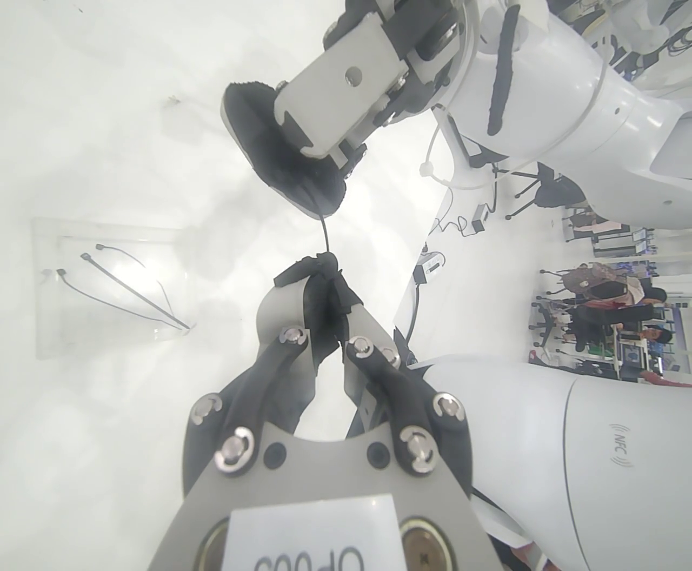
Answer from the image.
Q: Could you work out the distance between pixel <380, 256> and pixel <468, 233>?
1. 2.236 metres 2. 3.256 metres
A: 1
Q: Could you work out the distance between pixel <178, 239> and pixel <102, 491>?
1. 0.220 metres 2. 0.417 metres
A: 1
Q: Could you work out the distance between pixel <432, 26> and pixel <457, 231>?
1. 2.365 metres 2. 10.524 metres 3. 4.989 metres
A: 1
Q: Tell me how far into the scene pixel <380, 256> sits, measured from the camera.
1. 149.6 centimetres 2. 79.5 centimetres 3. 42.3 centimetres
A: 3
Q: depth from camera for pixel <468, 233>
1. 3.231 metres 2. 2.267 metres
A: 2
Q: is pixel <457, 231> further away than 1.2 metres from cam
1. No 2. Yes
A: 2
